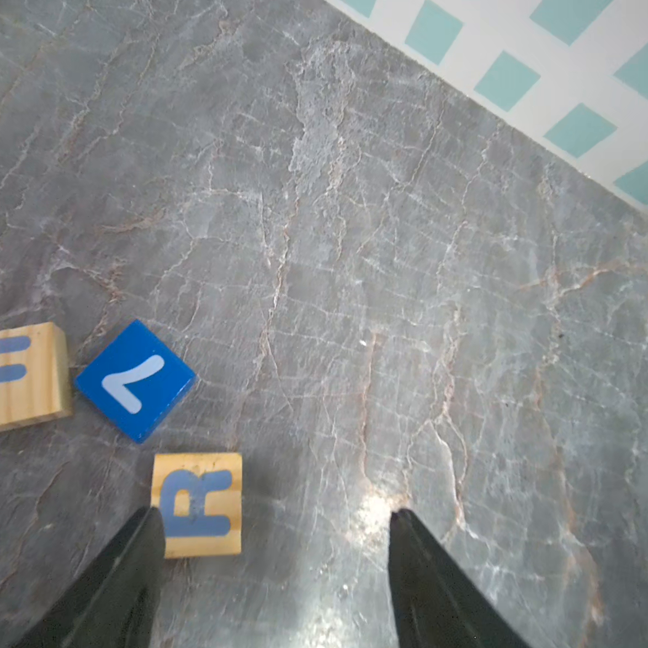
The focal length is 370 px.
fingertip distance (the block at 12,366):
98 mm
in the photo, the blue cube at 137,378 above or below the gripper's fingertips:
above
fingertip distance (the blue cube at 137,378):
66 mm
